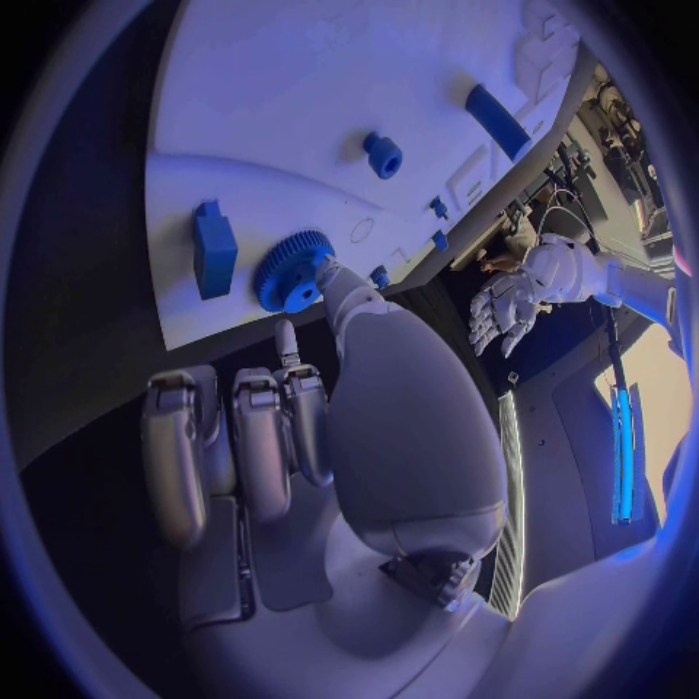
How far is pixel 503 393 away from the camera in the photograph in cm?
220.9

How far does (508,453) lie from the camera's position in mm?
1536

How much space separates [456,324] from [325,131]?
2.505 metres

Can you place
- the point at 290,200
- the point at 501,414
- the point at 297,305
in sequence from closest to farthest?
the point at 290,200, the point at 297,305, the point at 501,414

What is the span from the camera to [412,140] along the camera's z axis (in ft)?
0.289

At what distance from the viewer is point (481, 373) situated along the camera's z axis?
7.145 feet

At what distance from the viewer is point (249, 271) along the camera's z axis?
0.367 ft

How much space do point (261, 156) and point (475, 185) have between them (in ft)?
0.831

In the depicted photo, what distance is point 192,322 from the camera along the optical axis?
0.110m

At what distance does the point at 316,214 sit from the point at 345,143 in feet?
0.144

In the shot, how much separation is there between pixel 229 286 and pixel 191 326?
0.239 ft

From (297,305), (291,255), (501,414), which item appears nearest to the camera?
(291,255)

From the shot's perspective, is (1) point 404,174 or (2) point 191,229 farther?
(1) point 404,174

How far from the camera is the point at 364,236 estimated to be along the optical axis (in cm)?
16.6

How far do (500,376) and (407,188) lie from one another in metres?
3.047

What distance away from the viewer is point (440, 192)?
0.173 meters

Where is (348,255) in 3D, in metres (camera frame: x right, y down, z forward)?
(0.004, -0.071, 0.177)

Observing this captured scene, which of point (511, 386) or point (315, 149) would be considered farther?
point (511, 386)

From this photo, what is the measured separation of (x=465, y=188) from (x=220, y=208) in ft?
0.796

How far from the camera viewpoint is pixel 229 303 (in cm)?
12.2

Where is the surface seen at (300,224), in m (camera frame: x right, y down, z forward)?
(-0.026, -0.060, 0.107)

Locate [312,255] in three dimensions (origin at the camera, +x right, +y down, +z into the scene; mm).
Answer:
(-21, -48, 120)

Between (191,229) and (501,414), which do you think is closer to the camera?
(191,229)
